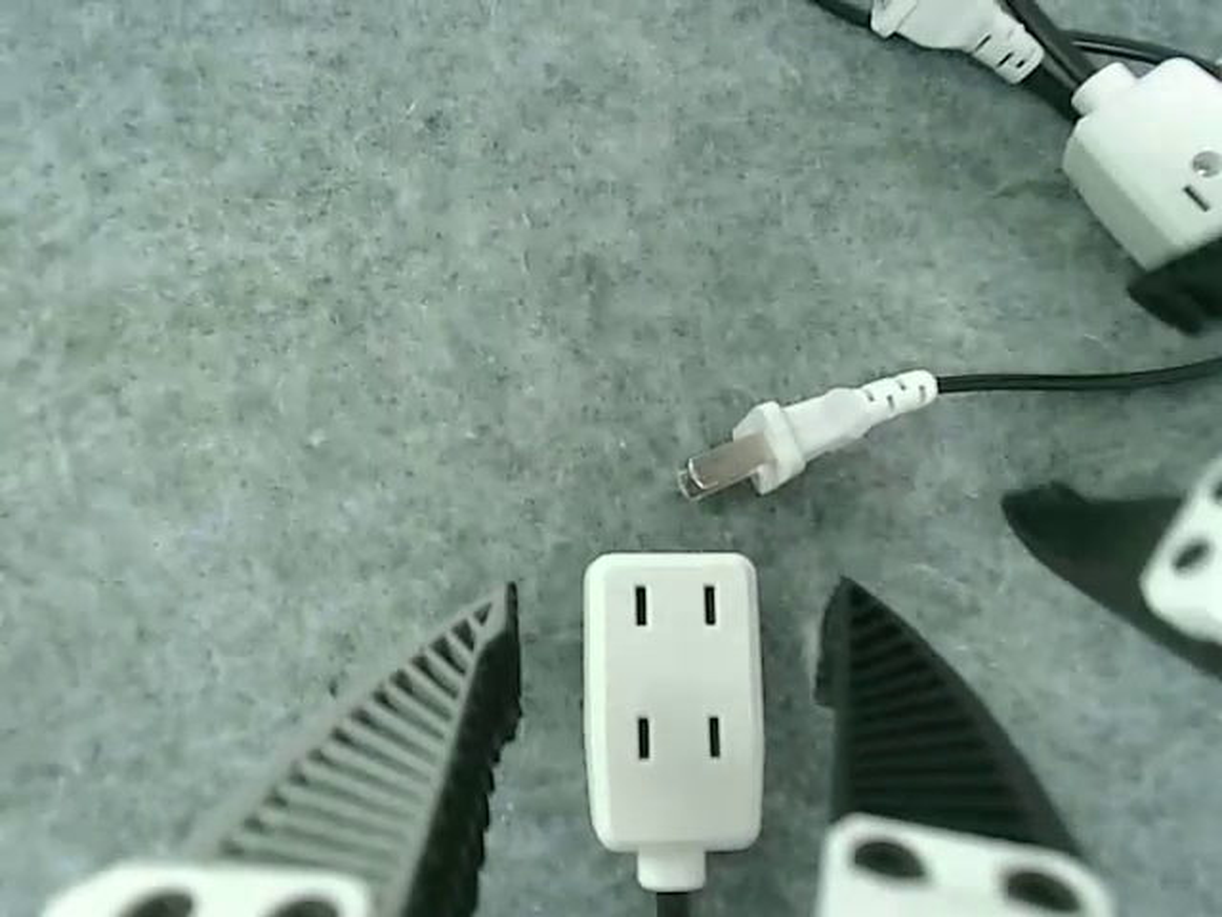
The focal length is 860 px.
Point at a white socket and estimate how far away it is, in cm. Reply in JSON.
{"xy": [673, 696], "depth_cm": 14.5}
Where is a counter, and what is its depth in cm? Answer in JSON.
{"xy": [287, 287], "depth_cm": 17.8}
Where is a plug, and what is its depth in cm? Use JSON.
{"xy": [802, 430], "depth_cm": 16.3}
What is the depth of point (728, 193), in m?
0.194
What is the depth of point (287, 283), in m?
0.178
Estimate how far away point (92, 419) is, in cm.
16.6
